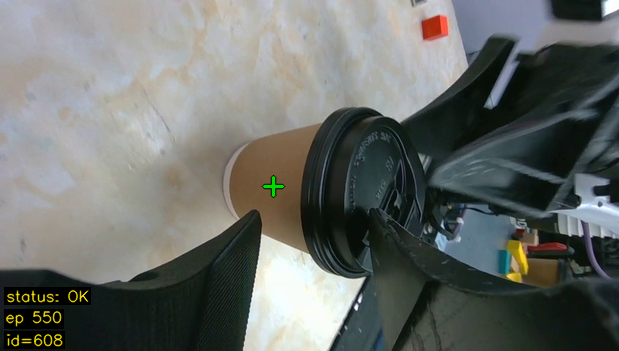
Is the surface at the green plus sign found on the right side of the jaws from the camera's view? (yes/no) no
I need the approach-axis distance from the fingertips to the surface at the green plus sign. ~1.8 cm
